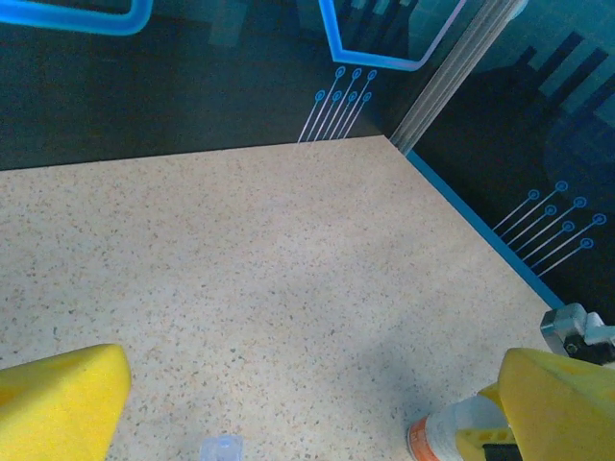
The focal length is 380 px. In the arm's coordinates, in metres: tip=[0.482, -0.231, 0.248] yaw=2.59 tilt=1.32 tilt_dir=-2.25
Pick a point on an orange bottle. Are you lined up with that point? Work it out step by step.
Orange bottle: at (437, 437)
Spot straight below the gripper: below the image
Error right in the image ≈ 0.200 m
Error up in the image ≈ 0.064 m
Image right, in the arm's axes = (cos(yaw), sin(yaw)) = (cos(2.59), sin(2.59)) = (-0.852, 0.524)
Image up, in the arm's axes = (-sin(yaw), cos(yaw)) = (-0.524, -0.852)
Move = error right · image right + error up · image up = 0.200 · (-0.852, 0.524) + 0.064 · (-0.524, -0.852) = (-0.204, 0.050) m
Goal = tip + move = (0.482, -0.231) + (-0.204, 0.050) = (0.278, -0.181) m
Length of the move = √((-0.204)² + 0.050²) = 0.210 m
Lined up (within 0.02 m)? 0.210 ≥ 0.02, so no
